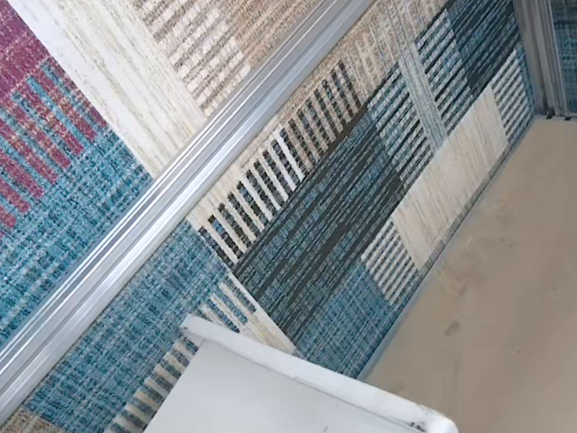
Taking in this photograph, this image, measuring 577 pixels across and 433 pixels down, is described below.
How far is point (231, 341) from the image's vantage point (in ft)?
1.044

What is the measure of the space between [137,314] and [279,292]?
0.173 m

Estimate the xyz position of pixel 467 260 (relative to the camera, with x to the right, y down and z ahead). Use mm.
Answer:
(253, 61, 734)

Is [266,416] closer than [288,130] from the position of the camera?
Yes

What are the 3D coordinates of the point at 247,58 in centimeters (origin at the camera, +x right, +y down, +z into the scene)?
(-3.8, -13.6, 52.9)

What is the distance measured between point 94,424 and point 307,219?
308 mm

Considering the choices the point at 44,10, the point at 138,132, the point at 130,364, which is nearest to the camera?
the point at 44,10

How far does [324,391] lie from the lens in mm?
262

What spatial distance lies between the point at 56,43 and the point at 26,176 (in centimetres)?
9.4

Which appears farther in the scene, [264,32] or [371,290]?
[371,290]

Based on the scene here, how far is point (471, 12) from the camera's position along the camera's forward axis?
2.420 ft

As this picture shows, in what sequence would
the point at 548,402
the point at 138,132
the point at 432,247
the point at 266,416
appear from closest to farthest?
the point at 266,416 < the point at 138,132 < the point at 548,402 < the point at 432,247

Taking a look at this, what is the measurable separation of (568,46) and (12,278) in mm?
794

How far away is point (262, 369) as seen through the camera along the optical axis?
32.2 centimetres

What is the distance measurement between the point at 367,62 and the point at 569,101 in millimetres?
432

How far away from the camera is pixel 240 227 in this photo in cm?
56.5

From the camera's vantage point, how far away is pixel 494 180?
31.81 inches

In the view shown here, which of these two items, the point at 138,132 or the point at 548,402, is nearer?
the point at 138,132

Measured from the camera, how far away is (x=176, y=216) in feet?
1.466

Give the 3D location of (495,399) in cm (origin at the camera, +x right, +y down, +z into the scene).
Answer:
(23.9, 19.8, 57.6)

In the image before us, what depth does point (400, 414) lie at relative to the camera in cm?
22.6

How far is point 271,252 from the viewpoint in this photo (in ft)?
1.961

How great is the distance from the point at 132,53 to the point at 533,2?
0.599 m
